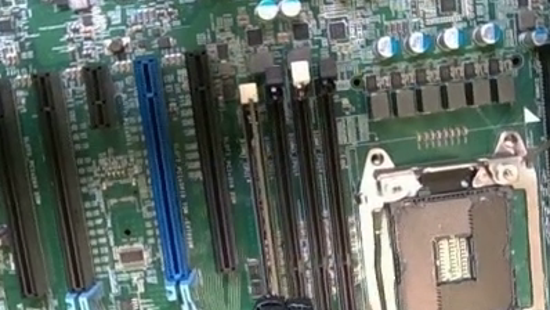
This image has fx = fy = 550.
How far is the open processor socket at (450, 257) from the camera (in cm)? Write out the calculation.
Real size ≈ 7.6 cm
Opposite edges: (364, 264), (541, 250)
Size in the image = sqrt((541 - 364)^2 + (264 - 250)^2) = 178 px
Depth = focal length * real size / size in the image = 550 * 7.6 / 178 = 23.5 cm
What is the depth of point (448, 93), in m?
0.215
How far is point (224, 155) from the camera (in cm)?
22.3
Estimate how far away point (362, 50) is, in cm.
22.0
